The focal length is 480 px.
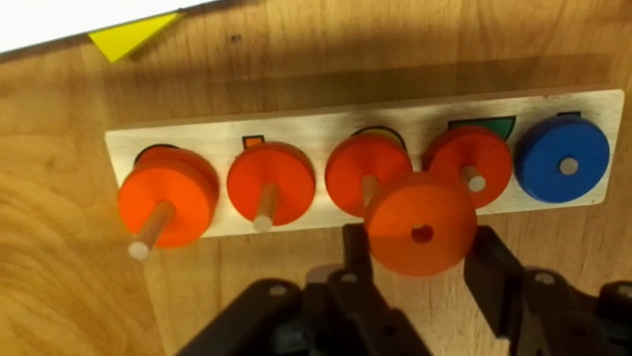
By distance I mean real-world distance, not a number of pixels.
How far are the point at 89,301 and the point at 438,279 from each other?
179 mm

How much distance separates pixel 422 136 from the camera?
7.73 inches

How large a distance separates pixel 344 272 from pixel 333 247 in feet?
0.351

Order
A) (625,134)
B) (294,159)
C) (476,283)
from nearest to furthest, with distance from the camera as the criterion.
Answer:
(476,283) → (294,159) → (625,134)

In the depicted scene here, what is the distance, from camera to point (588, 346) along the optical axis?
0.090 meters

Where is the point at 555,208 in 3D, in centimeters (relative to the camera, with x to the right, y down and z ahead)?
(11.4, 1.4, 22.4)

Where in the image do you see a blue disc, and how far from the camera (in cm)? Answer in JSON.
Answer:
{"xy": [549, 152], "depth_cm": 18.7}

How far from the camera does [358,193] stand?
0.193m

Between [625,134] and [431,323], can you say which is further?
[431,323]

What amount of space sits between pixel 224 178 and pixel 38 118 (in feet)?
0.272

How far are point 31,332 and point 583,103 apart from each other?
289mm

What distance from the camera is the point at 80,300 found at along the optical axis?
0.248 meters

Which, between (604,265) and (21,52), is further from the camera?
(604,265)

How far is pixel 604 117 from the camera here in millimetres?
193

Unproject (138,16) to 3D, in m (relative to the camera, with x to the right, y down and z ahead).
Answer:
(-0.061, -0.055, 0.168)

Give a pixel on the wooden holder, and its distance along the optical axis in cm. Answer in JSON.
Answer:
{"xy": [304, 127], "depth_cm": 19.5}

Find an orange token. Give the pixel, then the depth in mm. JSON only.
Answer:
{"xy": [399, 237], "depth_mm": 160}

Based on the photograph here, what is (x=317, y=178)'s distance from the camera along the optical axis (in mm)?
202

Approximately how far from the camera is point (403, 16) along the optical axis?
189 mm

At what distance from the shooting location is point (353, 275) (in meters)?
0.126
